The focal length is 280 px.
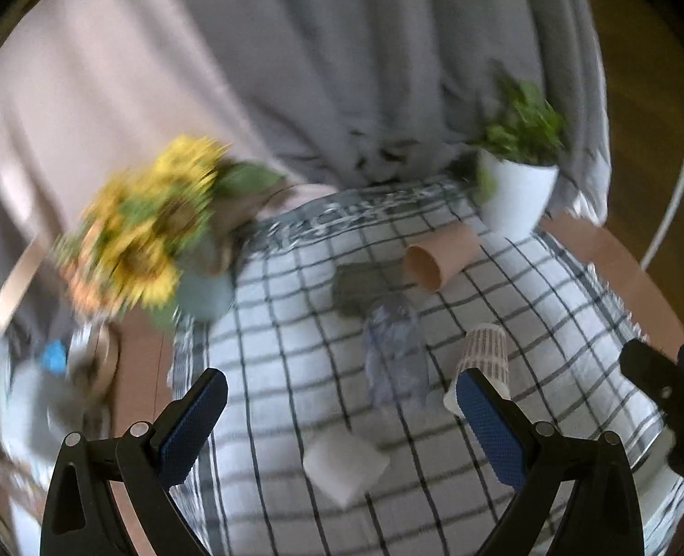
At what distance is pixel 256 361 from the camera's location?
364 millimetres

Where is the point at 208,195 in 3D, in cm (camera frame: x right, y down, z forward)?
(-14.9, -9.3, 27.7)

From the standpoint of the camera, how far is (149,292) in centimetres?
26.1

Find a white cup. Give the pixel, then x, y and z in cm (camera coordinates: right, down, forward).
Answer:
(345, 470), at (0.3, 16.6, 20.1)

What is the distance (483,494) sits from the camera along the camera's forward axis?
0.647ft

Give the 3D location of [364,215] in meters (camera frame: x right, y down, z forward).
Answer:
(0.043, -0.118, 0.522)

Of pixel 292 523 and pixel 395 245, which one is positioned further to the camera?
pixel 395 245

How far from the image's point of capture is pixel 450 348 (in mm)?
327

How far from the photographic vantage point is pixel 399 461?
24.7 centimetres

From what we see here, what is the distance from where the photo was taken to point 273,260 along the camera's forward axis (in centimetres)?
50.2

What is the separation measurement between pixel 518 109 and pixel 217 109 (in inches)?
17.66

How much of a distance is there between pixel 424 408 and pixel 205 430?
0.26 m

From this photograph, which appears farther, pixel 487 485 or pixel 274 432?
pixel 274 432

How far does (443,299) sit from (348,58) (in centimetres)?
39.2

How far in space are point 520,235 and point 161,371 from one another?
669 mm

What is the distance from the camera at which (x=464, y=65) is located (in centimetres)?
35.1

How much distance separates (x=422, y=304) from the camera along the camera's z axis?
1.251 feet

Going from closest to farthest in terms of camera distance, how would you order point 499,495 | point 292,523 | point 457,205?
point 499,495 < point 292,523 < point 457,205
